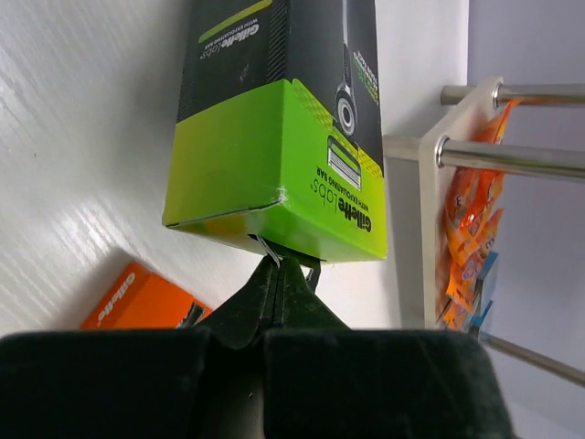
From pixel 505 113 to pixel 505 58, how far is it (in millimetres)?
167

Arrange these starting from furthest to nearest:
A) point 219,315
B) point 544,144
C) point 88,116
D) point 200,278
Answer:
point 544,144 > point 200,278 > point 88,116 > point 219,315

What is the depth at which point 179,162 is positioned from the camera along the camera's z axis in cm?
12.8

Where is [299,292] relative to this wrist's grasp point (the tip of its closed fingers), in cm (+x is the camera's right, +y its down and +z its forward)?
(0.7, 0.3, -4.8)

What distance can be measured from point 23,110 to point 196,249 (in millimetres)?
117

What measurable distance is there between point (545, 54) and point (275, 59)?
19.07 inches

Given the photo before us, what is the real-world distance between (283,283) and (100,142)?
0.417 ft

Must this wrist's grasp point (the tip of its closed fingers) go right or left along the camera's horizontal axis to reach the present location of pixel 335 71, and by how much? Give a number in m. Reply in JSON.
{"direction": "right", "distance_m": 0.022}

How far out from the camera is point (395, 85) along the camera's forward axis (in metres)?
0.368

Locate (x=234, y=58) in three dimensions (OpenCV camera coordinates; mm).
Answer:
(-22, -60, 128)

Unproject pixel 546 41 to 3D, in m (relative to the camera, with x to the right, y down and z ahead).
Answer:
(0.309, -0.225, 0.436)

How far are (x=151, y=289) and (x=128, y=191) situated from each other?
0.054 meters

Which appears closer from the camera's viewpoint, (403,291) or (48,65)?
(48,65)

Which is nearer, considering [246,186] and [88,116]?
[246,186]

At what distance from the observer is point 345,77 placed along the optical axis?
5.96 inches

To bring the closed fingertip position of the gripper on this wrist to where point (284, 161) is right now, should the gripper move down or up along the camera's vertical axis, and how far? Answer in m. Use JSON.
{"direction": "up", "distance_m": 0.035}

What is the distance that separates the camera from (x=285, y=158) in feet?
0.354

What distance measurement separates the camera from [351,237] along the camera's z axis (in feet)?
0.465

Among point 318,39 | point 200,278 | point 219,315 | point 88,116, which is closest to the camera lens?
point 219,315

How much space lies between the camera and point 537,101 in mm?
393

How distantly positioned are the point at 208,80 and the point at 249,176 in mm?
49

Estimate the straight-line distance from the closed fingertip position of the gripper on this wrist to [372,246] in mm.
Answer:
42

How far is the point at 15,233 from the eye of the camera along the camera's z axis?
0.158 meters

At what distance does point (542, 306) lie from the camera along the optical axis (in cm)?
66.5

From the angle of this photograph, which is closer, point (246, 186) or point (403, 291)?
point (246, 186)

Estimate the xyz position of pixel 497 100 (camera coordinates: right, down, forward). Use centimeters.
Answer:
(23.3, -14.3, 40.8)

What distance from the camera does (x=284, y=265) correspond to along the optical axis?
130 millimetres
